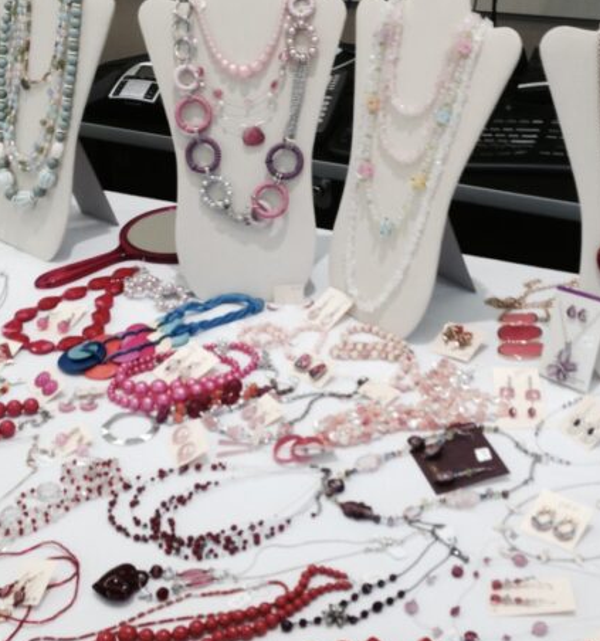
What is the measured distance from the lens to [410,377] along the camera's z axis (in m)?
1.30

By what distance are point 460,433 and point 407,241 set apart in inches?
12.1

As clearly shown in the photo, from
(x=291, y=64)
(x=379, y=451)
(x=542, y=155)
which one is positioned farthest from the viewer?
(x=542, y=155)

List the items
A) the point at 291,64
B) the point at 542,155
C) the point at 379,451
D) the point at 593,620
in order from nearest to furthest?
the point at 593,620, the point at 379,451, the point at 291,64, the point at 542,155

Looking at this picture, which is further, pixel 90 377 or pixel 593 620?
pixel 90 377

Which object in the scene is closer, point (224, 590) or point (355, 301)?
point (224, 590)

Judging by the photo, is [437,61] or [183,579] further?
[437,61]

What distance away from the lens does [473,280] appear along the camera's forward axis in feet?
5.10

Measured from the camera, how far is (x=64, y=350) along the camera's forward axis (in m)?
1.42

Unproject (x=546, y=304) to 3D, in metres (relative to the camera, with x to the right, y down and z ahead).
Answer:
(0.39, -0.02, 1.46)

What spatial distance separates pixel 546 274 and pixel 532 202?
161 mm

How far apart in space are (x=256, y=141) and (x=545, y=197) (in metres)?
0.56

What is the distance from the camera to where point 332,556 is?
3.36ft

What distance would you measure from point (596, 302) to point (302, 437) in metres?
0.42

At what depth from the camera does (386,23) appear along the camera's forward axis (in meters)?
1.33

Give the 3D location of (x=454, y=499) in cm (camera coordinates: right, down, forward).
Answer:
(18, 21, 109)

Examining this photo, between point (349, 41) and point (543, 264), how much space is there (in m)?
0.96

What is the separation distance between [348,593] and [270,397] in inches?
14.4

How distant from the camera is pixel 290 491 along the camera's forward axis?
112 centimetres

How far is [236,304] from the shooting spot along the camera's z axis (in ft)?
4.95

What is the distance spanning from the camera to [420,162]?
1.33 metres

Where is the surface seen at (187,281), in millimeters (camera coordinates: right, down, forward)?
(-187, -64, 1553)

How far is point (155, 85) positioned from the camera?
2.18 meters
